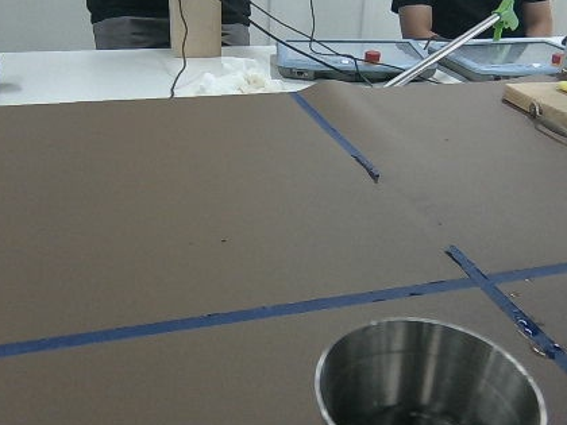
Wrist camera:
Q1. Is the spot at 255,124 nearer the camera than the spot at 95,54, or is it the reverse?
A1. the spot at 255,124

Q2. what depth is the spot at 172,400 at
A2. 0.288 m

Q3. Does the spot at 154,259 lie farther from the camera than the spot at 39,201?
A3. no

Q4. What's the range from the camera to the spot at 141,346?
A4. 0.321 m

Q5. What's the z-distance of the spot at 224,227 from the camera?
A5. 0.433 m

